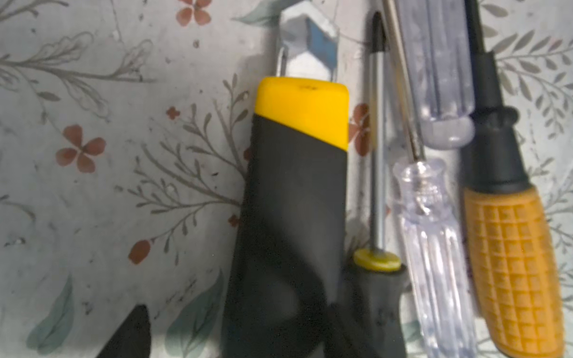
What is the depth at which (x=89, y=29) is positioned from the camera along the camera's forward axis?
8.5 centimetres

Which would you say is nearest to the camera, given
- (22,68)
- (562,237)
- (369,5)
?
(22,68)

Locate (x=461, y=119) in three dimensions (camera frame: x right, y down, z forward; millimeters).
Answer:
(54, -19, 111)

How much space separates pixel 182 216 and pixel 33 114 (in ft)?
0.179

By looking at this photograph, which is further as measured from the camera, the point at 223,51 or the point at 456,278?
the point at 456,278

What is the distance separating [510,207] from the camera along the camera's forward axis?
0.116 metres

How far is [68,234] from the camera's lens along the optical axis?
95 mm

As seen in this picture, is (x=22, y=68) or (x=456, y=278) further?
(x=456, y=278)

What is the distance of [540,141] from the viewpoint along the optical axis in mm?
136

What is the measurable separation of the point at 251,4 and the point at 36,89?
0.233 ft

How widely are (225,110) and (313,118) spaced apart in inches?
1.11

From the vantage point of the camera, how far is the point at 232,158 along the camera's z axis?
0.105m

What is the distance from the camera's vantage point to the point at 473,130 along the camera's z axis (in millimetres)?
113

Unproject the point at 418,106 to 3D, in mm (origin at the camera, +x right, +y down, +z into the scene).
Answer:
(41, -23, 110)

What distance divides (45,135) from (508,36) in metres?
0.160

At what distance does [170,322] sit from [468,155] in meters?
0.115

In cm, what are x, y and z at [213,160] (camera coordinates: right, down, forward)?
(-2.5, -0.6, 10.3)

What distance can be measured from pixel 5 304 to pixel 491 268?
0.524 feet

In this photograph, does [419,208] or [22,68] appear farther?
[419,208]

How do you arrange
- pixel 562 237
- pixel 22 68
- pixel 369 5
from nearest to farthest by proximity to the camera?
1. pixel 22 68
2. pixel 369 5
3. pixel 562 237

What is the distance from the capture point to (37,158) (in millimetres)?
88

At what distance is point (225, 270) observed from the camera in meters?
0.112

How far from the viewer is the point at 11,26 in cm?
7.9
